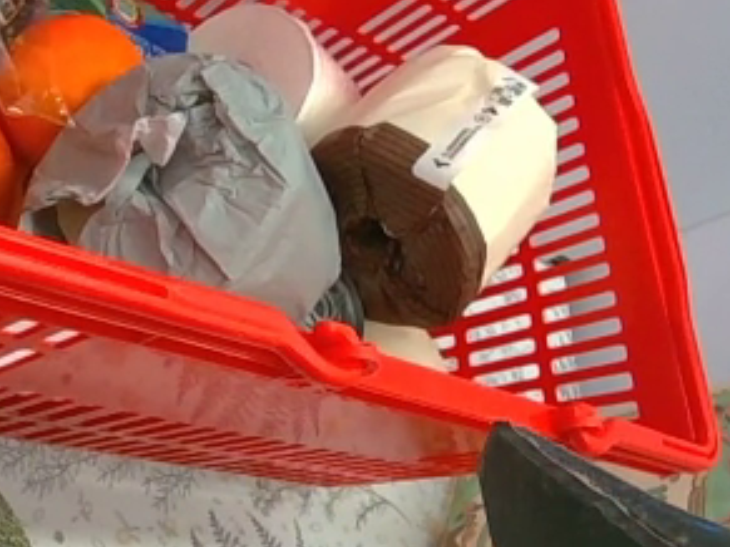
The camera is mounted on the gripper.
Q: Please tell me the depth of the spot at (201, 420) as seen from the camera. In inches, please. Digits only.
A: 15.9
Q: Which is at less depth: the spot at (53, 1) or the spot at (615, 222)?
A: spot at (53, 1)
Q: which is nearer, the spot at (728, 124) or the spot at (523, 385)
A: spot at (523, 385)
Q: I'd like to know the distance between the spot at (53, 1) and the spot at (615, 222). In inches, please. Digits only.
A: 12.8
